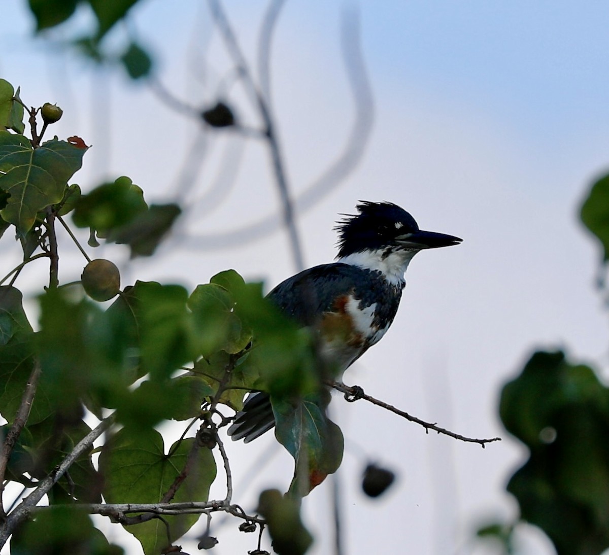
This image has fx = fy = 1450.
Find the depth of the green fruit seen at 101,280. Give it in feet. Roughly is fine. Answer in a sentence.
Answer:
The green fruit seen at 101,280 is at a depth of 3 feet.
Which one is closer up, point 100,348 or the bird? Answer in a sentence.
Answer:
Out of point 100,348 and the bird, closest to the camera is point 100,348.
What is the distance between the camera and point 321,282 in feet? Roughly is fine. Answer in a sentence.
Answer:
The camera is separated from point 321,282 by 5 feet.
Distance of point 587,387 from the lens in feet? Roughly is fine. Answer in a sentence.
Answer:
The camera sees point 587,387 at a depth of 2 feet.
